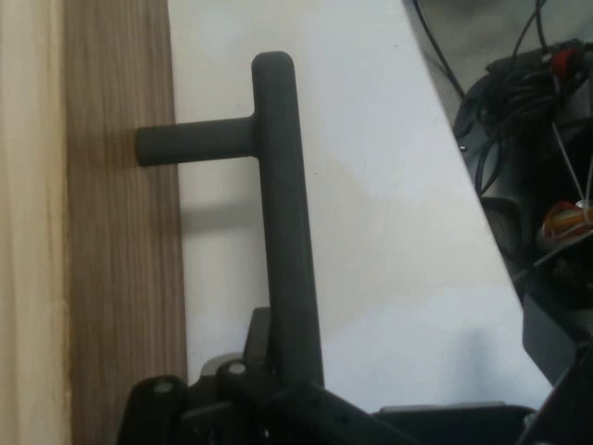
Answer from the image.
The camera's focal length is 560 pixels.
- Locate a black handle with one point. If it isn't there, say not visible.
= 282,213
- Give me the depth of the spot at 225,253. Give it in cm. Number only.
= 24.8
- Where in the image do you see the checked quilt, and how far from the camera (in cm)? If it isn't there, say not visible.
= not visible
